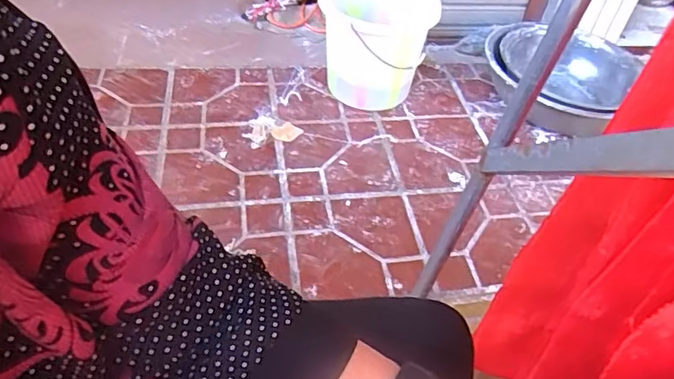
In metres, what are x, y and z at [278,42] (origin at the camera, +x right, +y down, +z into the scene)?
(-0.223, -0.564, 1.966)

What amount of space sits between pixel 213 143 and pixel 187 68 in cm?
38.7

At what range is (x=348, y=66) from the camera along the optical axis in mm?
1542

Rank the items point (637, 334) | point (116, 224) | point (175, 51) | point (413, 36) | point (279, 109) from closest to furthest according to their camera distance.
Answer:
point (116, 224) < point (637, 334) < point (413, 36) < point (279, 109) < point (175, 51)

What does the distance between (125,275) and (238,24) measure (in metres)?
1.936

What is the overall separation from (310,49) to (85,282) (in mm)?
1813

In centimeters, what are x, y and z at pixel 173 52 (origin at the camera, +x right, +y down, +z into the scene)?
(-58.6, -49.5, 187.1)

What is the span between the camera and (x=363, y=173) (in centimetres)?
144.7

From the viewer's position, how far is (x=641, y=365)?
347 millimetres

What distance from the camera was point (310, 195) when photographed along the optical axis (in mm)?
1370

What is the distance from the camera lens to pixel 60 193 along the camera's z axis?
221 mm

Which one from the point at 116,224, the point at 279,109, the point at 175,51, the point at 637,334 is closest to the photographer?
the point at 116,224

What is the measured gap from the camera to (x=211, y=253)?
1.077ft

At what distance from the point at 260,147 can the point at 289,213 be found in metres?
0.250

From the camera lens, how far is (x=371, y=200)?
1376 millimetres

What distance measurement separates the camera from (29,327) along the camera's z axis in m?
0.229

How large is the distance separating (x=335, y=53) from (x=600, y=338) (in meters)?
1.246

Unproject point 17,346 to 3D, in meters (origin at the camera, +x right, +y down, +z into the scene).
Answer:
(-0.146, 0.071, 0.255)

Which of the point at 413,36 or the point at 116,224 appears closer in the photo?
the point at 116,224

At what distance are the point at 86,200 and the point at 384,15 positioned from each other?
1.300 metres

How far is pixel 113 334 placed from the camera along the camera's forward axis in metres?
0.281

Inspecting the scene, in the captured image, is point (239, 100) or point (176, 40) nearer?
point (239, 100)

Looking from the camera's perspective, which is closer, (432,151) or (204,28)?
(432,151)
